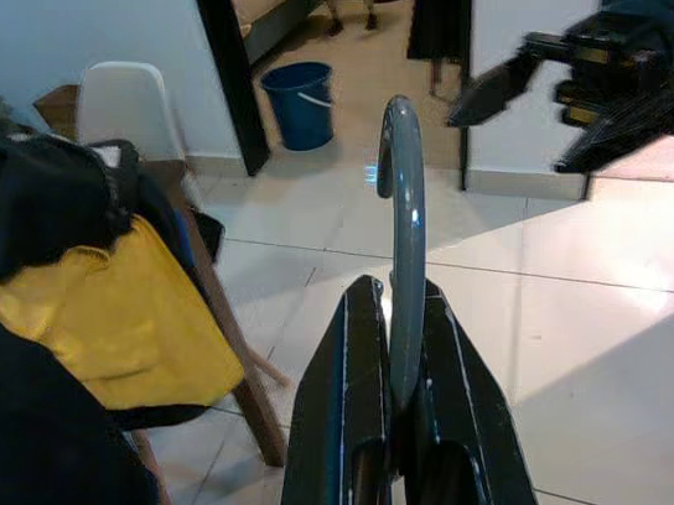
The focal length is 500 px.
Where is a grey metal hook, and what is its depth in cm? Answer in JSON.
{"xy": [399, 181], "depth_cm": 7.4}
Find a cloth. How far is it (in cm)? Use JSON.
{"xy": [122, 315], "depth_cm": 42.9}
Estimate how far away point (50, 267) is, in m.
0.389
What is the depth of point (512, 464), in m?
0.063
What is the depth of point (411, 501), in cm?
7.1
